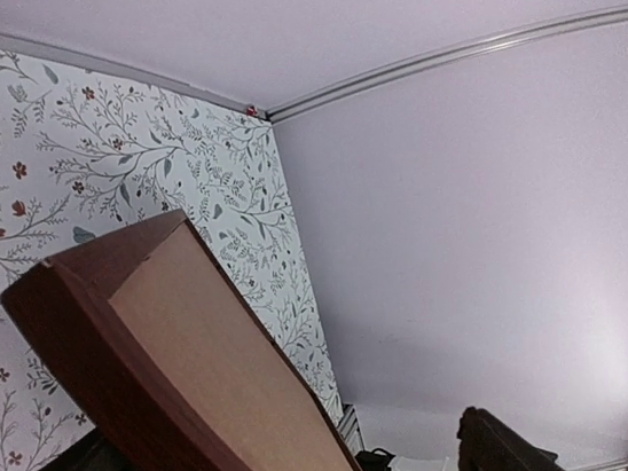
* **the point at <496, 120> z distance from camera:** 29 in
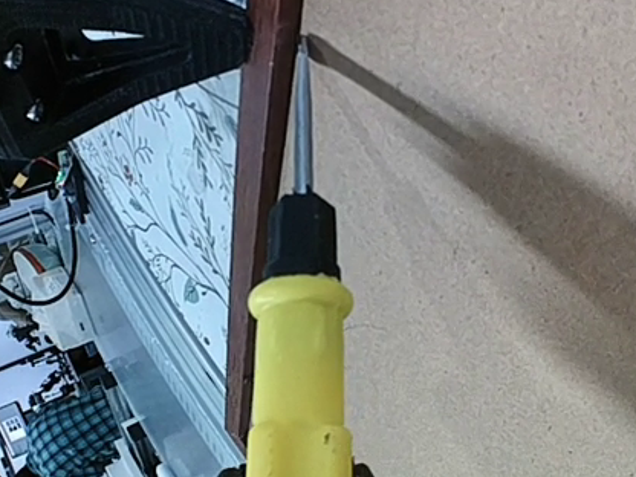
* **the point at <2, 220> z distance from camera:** 30 in
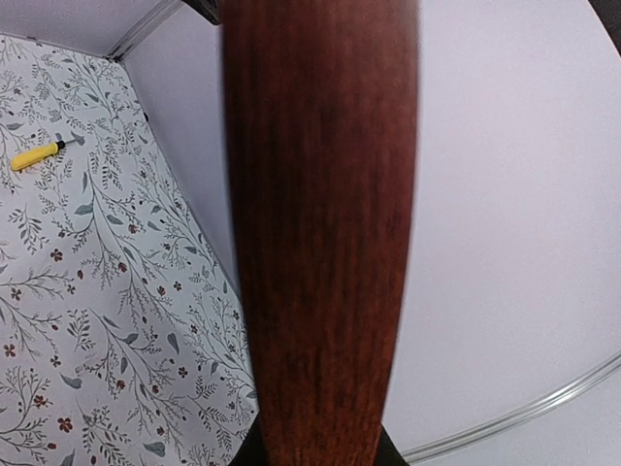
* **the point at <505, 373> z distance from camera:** 23 in
